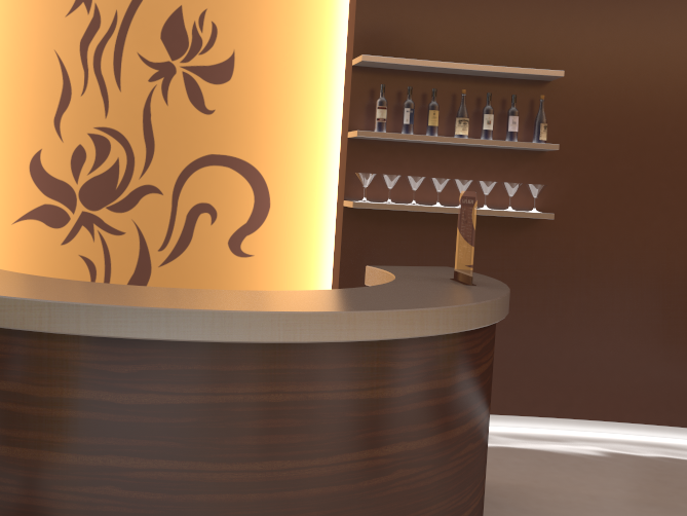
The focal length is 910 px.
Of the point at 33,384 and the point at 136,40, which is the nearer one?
the point at 33,384

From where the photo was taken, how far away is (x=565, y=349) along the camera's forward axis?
19.3 feet

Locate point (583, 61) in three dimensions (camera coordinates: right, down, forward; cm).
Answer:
(152, -125, 573)

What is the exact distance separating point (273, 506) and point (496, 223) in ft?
10.5

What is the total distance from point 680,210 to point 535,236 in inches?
36.4

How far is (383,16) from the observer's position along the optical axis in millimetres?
5565

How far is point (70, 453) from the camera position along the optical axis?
288cm

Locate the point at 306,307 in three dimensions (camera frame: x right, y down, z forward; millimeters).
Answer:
(-122, 162, 2999)

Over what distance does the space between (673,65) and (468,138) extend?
1.37 meters

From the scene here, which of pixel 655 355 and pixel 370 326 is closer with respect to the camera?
pixel 370 326

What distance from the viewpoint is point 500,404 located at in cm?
589

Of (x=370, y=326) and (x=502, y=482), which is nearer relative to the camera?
(x=370, y=326)

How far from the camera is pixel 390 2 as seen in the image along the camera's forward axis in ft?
18.3

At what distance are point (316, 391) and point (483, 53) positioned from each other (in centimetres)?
332

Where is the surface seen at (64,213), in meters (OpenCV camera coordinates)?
(-1.78, -0.29, 5.78)

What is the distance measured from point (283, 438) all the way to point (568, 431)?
350 cm

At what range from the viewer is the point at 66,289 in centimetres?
307

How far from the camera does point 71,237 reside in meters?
5.80

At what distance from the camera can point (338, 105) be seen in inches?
250

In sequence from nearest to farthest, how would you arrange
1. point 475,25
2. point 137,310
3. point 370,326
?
1. point 137,310
2. point 370,326
3. point 475,25

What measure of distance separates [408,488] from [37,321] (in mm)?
1411

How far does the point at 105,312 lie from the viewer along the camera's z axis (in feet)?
9.14

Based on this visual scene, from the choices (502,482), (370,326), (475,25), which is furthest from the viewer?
(475,25)
